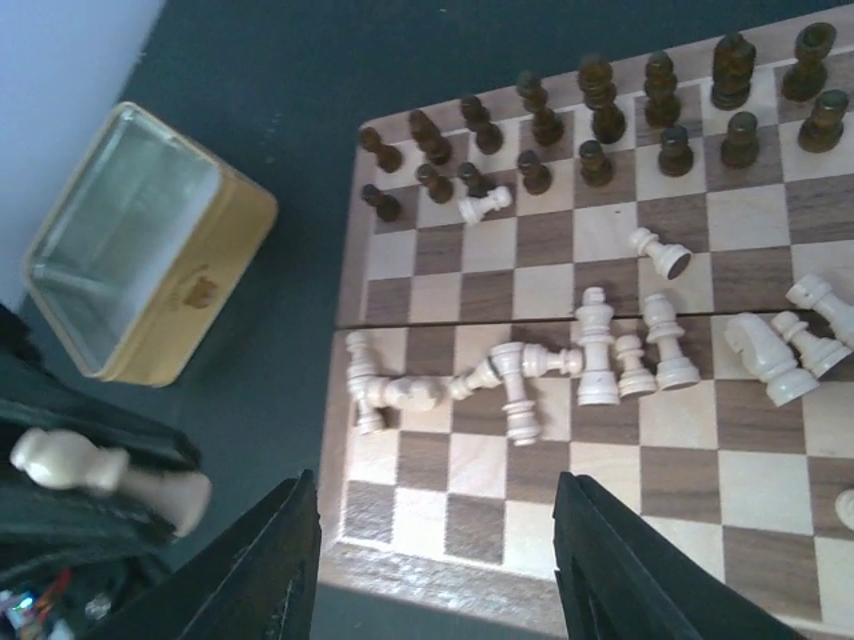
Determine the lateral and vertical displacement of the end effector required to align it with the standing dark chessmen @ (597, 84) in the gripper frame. 7.2 centimeters right, 6.6 centimeters up
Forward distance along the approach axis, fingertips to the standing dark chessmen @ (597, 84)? 18.5 centimeters
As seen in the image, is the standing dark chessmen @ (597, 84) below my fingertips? no
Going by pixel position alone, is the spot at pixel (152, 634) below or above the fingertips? below
